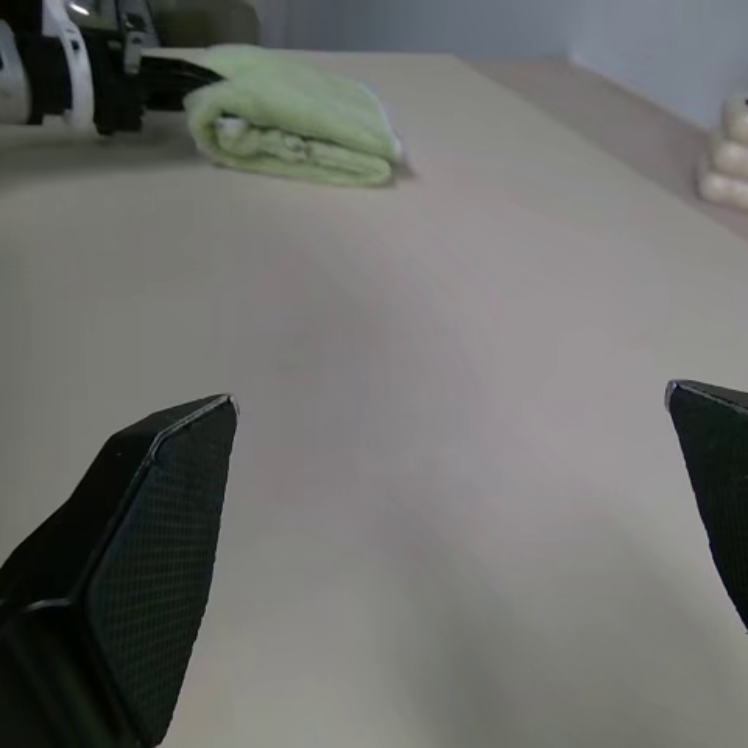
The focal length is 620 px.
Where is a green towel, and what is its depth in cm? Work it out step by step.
Pixel: (284, 117)
Opposite edges: (188, 96), (396, 138)
Apparent span = sqrt((396 - 188)^2 + (138 - 96)^2) = 212 px
Physical span: about 15.0 cm
Depth = focal length * physical span / apparent span = 620 * 15.0 / 212 = 43.9 cm
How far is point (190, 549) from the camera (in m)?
0.079
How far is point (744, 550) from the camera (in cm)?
8.0
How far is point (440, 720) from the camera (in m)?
0.188
